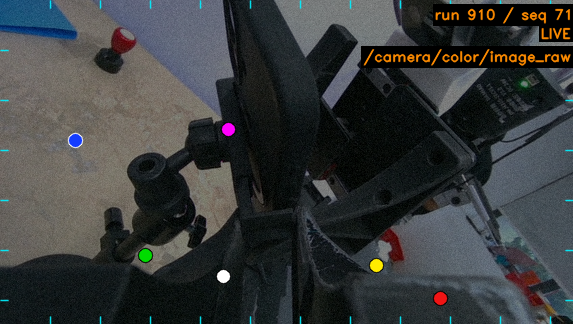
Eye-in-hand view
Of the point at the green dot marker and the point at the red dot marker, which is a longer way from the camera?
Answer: The point at the green dot marker
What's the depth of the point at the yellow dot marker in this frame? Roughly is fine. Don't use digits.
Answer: Eighty-seven centimetres
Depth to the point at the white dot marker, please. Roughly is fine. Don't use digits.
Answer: Eight centimetres
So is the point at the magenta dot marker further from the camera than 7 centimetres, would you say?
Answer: Yes
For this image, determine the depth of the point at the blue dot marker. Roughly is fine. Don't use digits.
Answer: Thirty-nine centimetres
